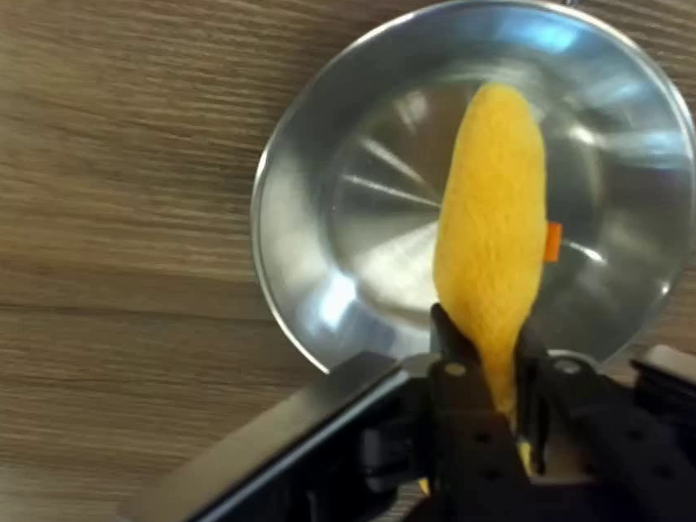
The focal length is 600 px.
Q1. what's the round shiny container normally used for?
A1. cooking or holding food

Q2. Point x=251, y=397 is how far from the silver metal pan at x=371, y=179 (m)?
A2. 0.110

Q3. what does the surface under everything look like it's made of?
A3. wood, or a wood-look laminate

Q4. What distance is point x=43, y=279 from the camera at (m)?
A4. 0.235

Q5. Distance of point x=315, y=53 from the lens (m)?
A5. 0.196

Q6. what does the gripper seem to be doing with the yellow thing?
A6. moving it into or out of the bowl

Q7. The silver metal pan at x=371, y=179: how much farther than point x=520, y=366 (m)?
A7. 0.076

